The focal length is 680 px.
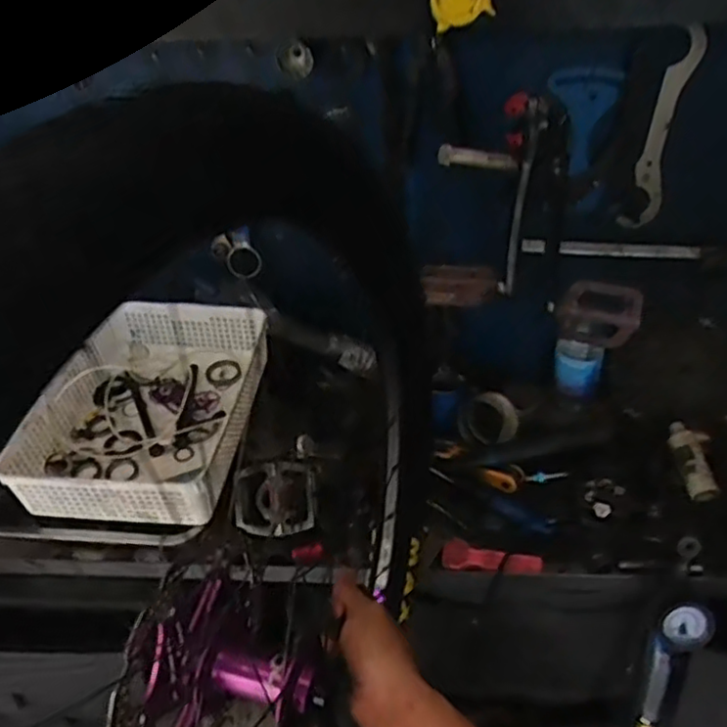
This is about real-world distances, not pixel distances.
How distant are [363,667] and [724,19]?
831 millimetres

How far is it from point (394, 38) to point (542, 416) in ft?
1.90

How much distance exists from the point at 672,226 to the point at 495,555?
692mm

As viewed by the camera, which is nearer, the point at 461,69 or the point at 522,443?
the point at 461,69

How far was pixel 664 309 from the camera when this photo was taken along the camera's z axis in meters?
1.03

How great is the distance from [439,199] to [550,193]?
0.24 metres

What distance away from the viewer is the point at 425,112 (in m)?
0.94

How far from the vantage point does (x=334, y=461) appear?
34.86 inches

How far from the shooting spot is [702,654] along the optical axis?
0.76 metres

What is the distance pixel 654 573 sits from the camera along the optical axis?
0.79m

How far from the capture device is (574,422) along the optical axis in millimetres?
1042

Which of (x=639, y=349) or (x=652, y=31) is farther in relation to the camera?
(x=639, y=349)

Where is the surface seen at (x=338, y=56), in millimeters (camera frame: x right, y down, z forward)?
(-34, -415, 917)

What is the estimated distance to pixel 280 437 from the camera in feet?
2.91

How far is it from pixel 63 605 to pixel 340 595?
1.960ft

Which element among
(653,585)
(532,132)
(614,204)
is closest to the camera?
(532,132)

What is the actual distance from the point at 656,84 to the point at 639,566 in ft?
2.12

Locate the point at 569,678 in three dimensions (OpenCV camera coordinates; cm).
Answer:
(28.7, 43.8, 93.0)

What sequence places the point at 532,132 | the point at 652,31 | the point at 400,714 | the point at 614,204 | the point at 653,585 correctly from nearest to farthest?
the point at 400,714 < the point at 532,132 < the point at 653,585 < the point at 652,31 < the point at 614,204

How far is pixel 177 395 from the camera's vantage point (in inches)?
37.64

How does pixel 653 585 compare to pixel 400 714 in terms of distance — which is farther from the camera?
pixel 653 585

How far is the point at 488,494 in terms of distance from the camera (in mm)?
922

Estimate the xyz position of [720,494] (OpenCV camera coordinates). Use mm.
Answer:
(473, 174, 880)
